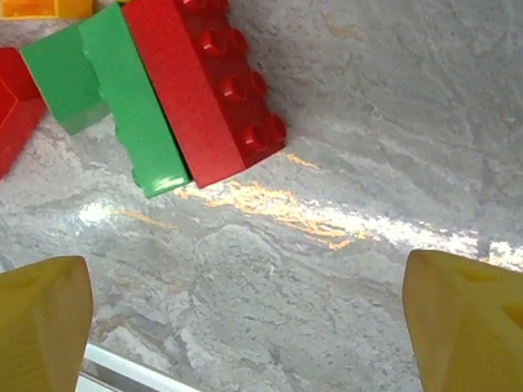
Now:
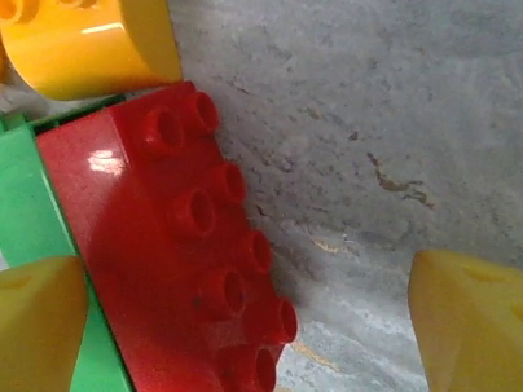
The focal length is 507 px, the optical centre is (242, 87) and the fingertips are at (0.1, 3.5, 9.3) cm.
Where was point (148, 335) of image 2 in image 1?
[190, 121]
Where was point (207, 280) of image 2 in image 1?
[222, 80]
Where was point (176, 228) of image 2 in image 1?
[204, 52]
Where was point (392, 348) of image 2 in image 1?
[349, 143]
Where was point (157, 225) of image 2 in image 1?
[193, 51]
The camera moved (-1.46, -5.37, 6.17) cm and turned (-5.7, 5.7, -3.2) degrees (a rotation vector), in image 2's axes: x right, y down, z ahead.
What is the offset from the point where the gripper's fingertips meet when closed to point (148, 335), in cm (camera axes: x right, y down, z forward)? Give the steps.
Match in image 1: (190, 121)
Lens distortion: small
Corrected for the turn = (190, 121) rotated by (5.7, -5.7, 3.2) degrees = (138, 66)
Parallax in y = 66 - 335 = -269 px
Pixels from centre = 66 - 87 = -21 px
Depth = (focal length × move down - pixels from centre × move ahead) / parallax = (507 × (-5.37) - (-21) × 6.17) / (-269) = (-2722.59 - (-129.57)) / (-269) = -2593.02 / (-269) = 9.6 cm
Right of the camera = (x - centre x) × depth / focal length = (148 - 242) × 9.6 / 507 = -1.8 cm
Down from the camera = (y - centre y) × depth / focal length = (335 - 87) × 9.6 / 507 = 4.7 cm
Offset = (right, down, depth) - fingertips = (-1.8, 4.7, 9.6) - (0.1, 3.5, 9.3) = (-1.9, 1.2, 0.3) cm
Between the fingers? maybe
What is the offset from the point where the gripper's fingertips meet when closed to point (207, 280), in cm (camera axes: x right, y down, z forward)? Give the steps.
Match in image 1: (222, 80)
Lens distortion: small
Corrected for the turn = (222, 80) rotated by (5.7, -5.7, 3.2) degrees = (173, 26)
Parallax in y = 26 - 280 = -254 px
Pixels from centre = 26 - 87 = -61 px
Depth = (focal length × move down - pixels from centre × move ahead) / parallax = (507 × (-5.37) - (-61) × 6.17) / (-254) = (-2722.59 - (-376.37)) / (-254) = -2346.22 / (-254) = 9.2 cm
Right of the camera = (x - centre x) × depth / focal length = (207 - 242) × 9.2 / 507 = -0.6 cm
Down from the camera = (y - centre y) × depth / focal length = (280 - 87) × 9.2 / 507 = 3.5 cm
Offset = (right, down, depth) - fingertips = (-0.6, 3.5, 9.2) - (0.1, 3.5, 9.3) = (-0.7, 0.0, -0.1) cm
Between the fingers? yes
